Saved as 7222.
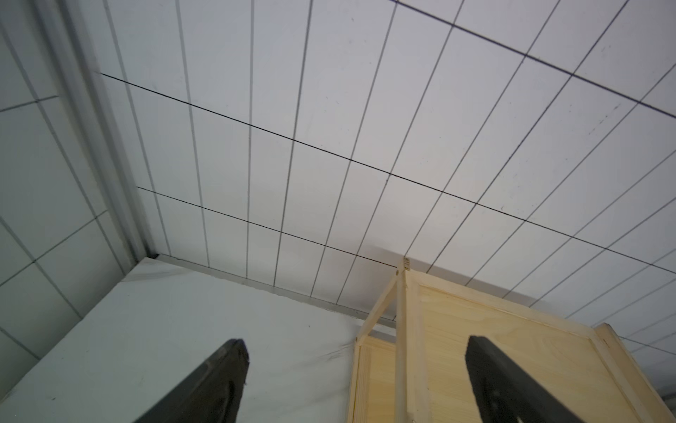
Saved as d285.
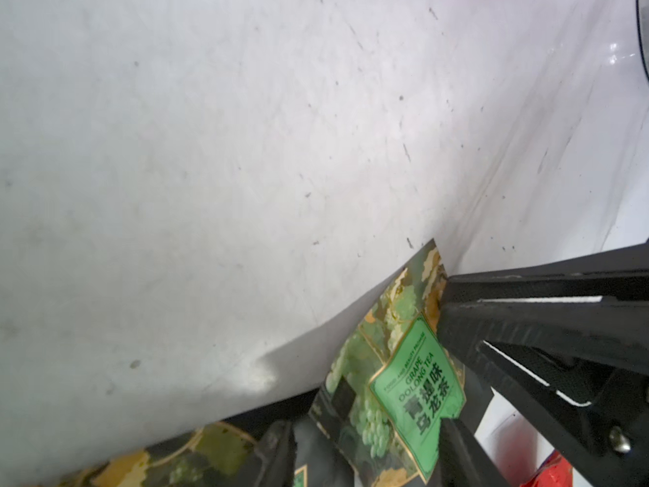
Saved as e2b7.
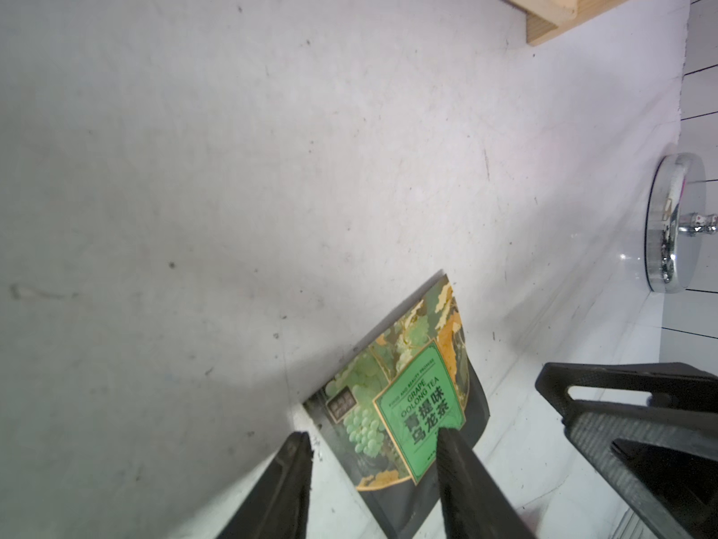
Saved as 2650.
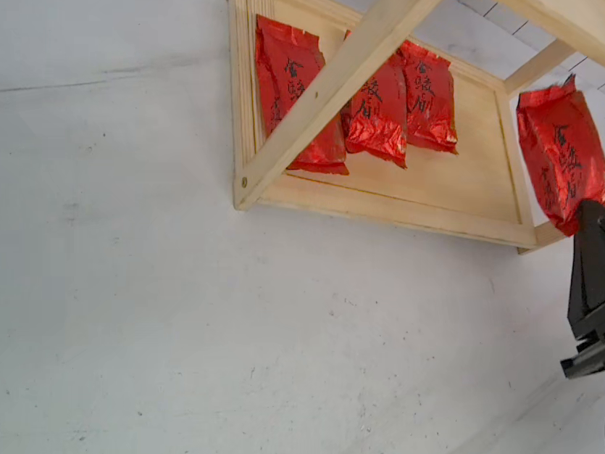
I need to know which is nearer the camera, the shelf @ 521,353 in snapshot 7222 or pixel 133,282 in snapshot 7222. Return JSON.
{"answer": "shelf @ 521,353 in snapshot 7222"}
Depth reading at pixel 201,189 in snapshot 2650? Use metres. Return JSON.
{"answer_m": 0.329}
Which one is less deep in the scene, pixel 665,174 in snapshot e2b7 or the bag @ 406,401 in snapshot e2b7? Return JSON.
{"answer": "bag @ 406,401 in snapshot e2b7"}
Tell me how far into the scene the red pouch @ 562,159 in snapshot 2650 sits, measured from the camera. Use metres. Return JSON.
{"answer_m": 0.298}
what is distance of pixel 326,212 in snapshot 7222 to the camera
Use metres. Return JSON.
{"answer_m": 0.370}
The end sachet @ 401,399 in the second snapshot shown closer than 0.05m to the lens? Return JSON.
{"answer": false}
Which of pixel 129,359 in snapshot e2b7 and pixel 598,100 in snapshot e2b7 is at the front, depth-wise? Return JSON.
{"answer": "pixel 129,359 in snapshot e2b7"}
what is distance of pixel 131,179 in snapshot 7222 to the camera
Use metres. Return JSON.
{"answer_m": 0.368}
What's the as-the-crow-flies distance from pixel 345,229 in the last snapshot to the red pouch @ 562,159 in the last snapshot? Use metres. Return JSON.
{"answer_m": 0.160}
